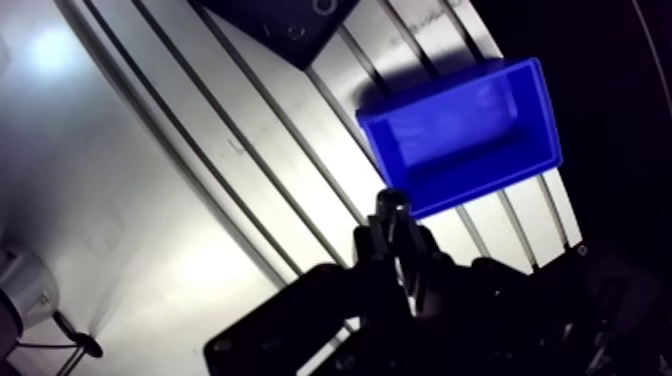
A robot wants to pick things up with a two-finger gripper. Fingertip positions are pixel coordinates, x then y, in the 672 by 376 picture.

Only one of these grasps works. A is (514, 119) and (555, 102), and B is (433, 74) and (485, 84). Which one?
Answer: A

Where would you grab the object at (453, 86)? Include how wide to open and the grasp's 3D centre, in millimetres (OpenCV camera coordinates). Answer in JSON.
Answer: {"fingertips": [[466, 152], [474, 206]], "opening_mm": 57, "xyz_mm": [143, -11, 350]}

